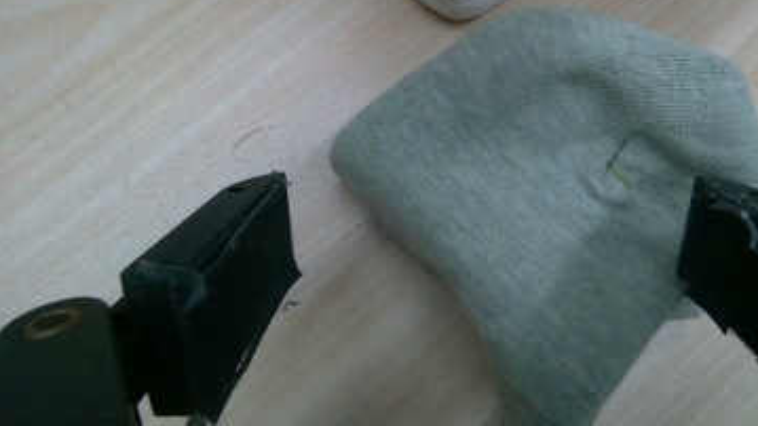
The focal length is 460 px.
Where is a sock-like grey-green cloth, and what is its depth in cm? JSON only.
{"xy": [522, 161], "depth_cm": 10.7}
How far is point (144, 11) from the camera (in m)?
0.132
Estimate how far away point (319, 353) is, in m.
0.113
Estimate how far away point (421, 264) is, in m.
0.121
